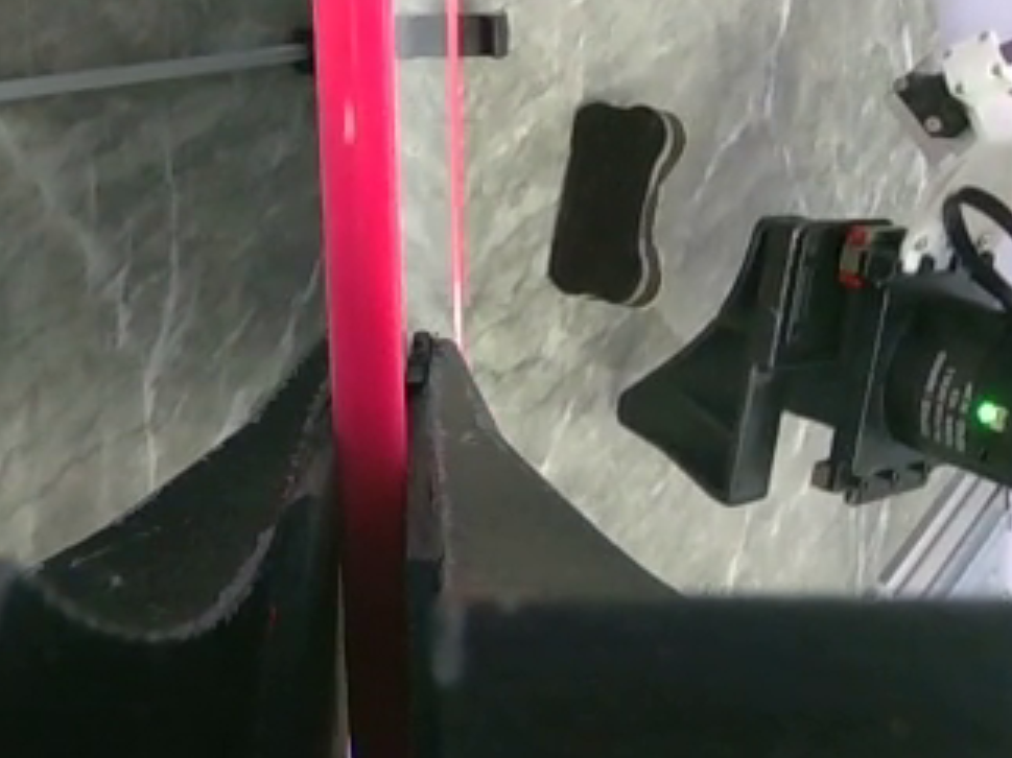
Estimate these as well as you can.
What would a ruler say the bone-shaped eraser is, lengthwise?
7.1 cm
